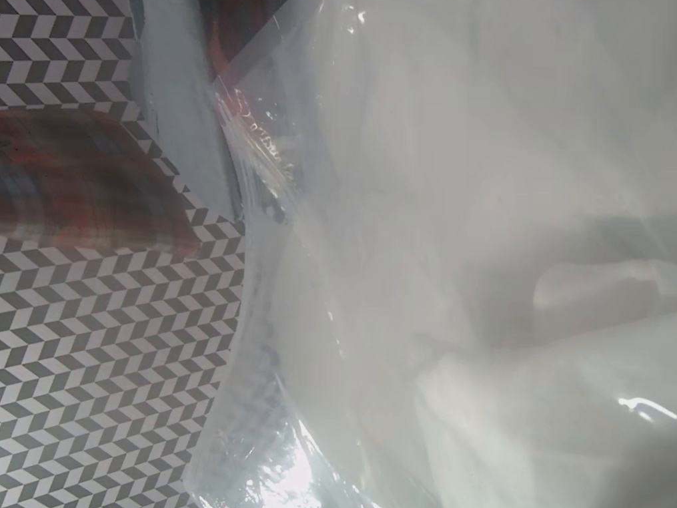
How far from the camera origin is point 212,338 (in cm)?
72.7

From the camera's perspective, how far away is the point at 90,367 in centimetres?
65.8

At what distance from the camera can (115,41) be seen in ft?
1.953

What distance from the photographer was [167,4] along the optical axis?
0.277 m

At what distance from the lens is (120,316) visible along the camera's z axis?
658 mm

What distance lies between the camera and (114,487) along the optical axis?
72.1 centimetres

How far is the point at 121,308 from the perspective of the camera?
65.6 centimetres

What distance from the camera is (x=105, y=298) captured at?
0.644m

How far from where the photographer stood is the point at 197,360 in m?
0.726

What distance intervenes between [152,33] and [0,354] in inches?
20.06

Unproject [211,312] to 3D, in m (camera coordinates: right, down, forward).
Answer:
(-0.202, 0.088, 0.717)

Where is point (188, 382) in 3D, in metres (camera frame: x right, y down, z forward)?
(-0.244, 0.199, 0.730)

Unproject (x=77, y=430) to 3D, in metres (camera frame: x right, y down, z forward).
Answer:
(-0.393, 0.251, 0.673)

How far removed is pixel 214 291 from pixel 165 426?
9.01 inches
